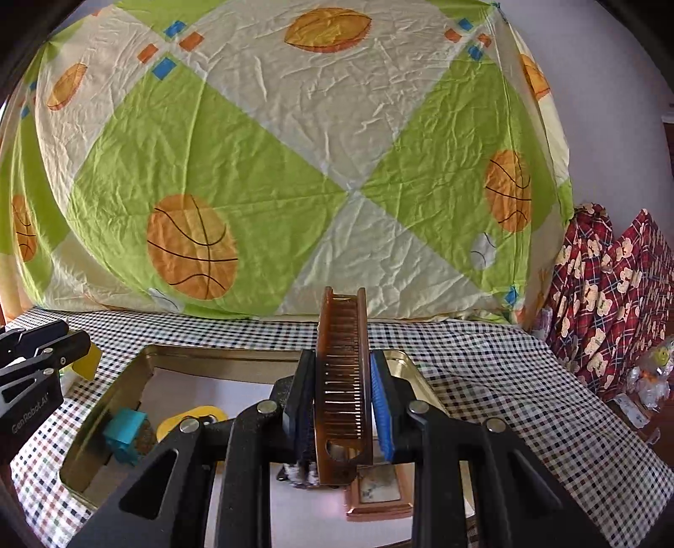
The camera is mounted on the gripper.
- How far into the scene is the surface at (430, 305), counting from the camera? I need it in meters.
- It's roughly 0.425 meters from the lens.
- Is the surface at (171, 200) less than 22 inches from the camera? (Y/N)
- Y.
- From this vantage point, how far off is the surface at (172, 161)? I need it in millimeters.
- Somewhere near 283 millimeters.
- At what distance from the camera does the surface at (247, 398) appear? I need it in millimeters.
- 235 millimeters.
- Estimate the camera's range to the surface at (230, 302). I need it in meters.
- Around 0.370 meters.
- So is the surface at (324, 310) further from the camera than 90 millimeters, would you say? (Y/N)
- Y.
